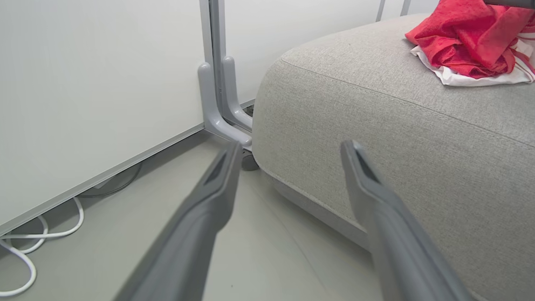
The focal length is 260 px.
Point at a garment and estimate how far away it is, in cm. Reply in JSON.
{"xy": [478, 38], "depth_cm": 34.7}
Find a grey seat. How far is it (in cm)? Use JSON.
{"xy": [508, 162], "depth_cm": 27.8}
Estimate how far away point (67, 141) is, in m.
0.459
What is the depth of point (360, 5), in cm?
125.0
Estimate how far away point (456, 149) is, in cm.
30.2
